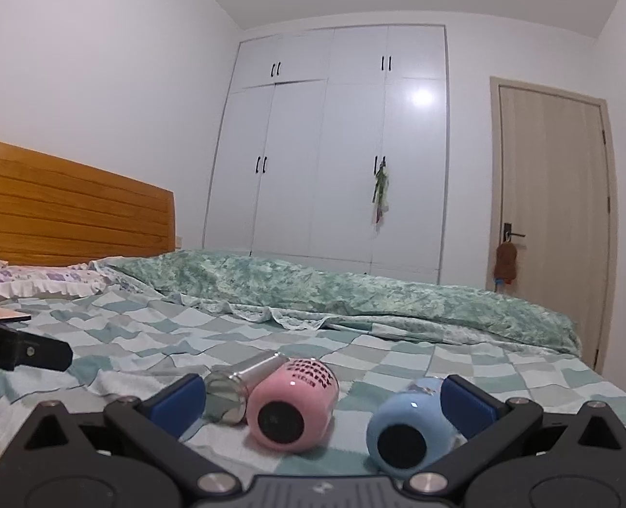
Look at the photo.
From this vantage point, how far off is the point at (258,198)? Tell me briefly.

It's 2.53 meters away.

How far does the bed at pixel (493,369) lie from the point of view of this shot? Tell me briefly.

0.66 meters, roughly.

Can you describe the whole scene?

This is a bedroom seen from low over a bed with a green, white and grey checkered cover and a wooden headboard. A shiny metal cylinder, a pink rounded object and a light blue one lie on the bed near the gripper. Behind the bed are tall white wardrobes and a light wooden door.

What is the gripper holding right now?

Nothing, as far as can be seen.

